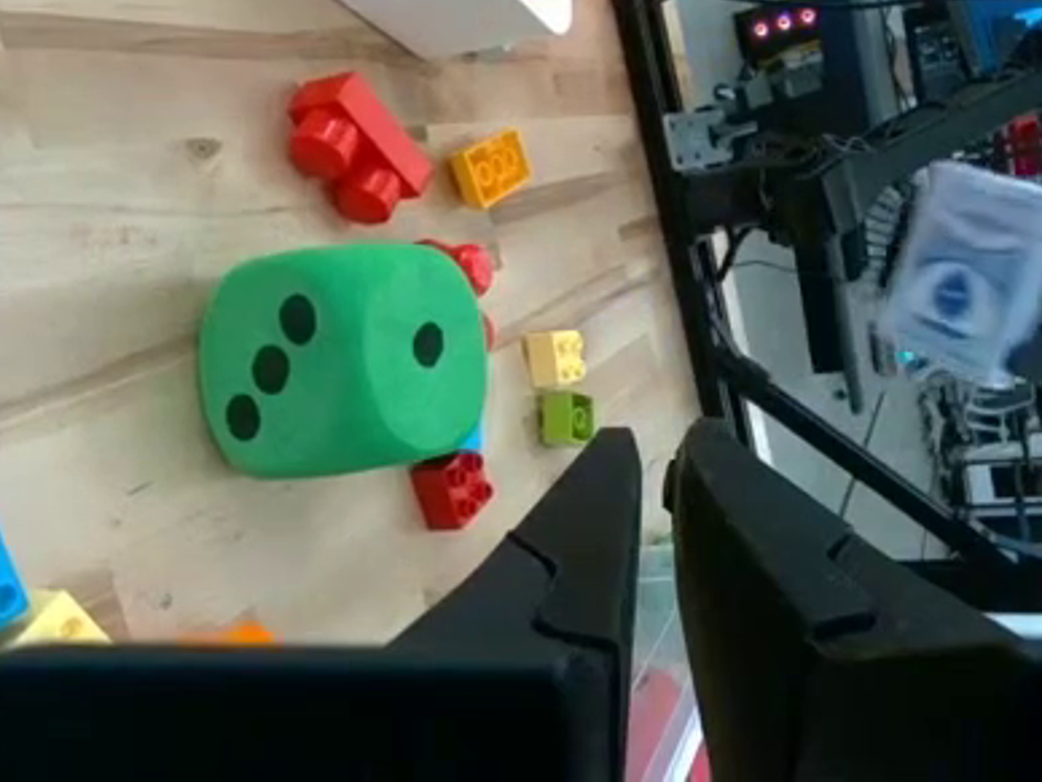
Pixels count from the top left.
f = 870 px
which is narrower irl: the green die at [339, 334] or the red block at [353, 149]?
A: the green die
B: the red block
B
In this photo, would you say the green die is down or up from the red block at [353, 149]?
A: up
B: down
B
